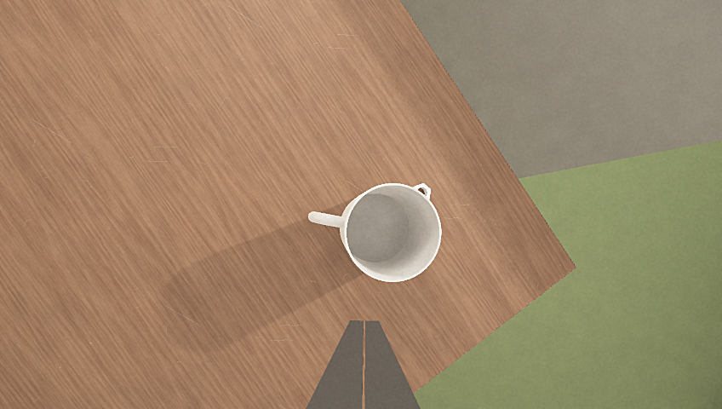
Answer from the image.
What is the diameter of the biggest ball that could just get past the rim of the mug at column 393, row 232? 3.1 inches
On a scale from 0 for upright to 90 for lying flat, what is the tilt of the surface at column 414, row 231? 1 deg
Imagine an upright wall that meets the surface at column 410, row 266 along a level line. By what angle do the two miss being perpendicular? 90 deg
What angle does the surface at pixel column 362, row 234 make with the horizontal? 0 deg
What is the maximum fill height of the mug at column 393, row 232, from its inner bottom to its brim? 4.0 inches
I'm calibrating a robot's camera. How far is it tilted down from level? 84 deg
